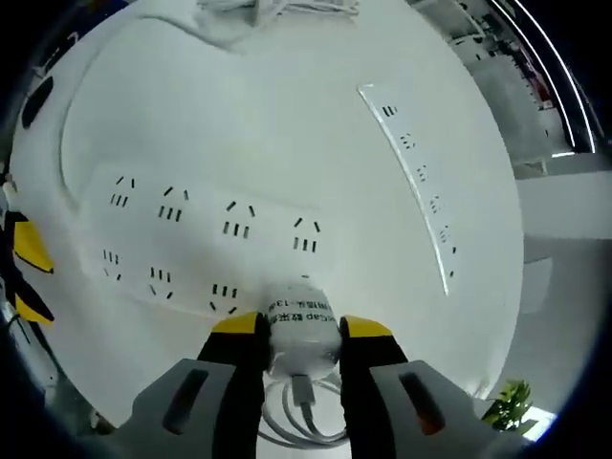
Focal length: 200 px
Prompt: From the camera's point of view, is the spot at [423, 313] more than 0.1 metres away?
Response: yes

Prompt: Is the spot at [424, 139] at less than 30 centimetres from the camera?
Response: yes

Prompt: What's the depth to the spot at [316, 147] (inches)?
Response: 7 inches, roughly.

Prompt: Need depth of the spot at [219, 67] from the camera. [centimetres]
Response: 14 centimetres or so.

